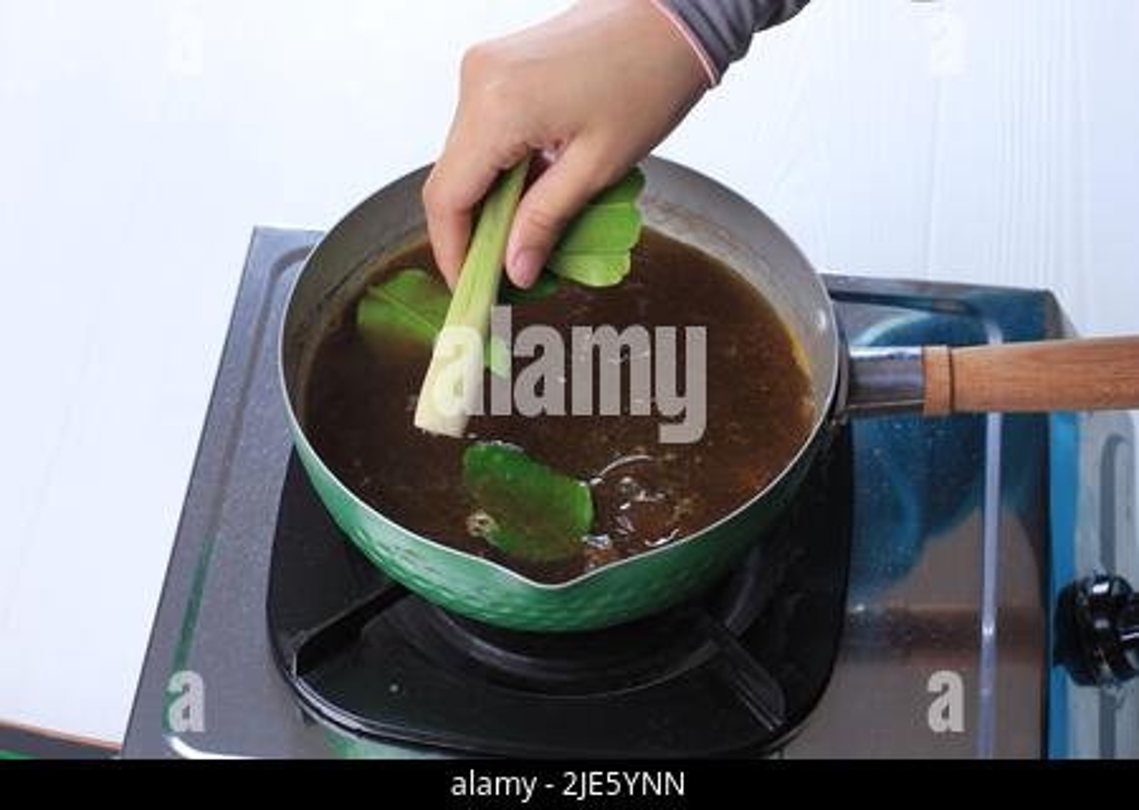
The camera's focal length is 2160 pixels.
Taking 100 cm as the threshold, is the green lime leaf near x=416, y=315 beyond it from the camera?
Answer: No
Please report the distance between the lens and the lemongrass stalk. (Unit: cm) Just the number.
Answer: 69.0
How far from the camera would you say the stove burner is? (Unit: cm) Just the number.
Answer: 71.7
